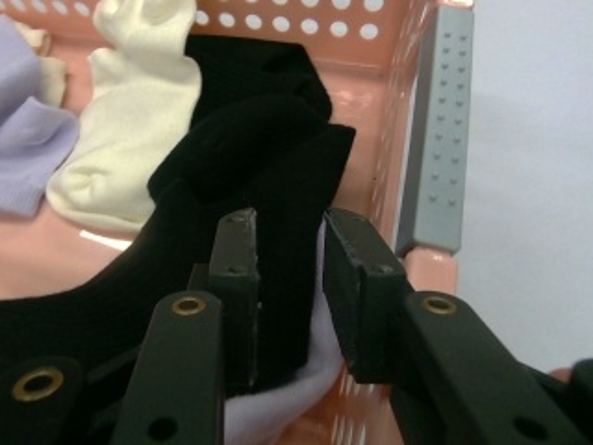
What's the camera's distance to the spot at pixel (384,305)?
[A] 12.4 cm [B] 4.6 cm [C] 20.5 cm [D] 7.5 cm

D

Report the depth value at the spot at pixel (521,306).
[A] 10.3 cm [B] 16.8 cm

B

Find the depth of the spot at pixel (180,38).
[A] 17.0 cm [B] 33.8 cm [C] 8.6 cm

A

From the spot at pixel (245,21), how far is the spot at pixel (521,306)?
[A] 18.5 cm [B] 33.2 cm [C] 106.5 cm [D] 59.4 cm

A

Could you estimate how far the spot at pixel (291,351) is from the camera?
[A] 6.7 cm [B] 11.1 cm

B

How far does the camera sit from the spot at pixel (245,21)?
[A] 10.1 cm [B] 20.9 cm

B

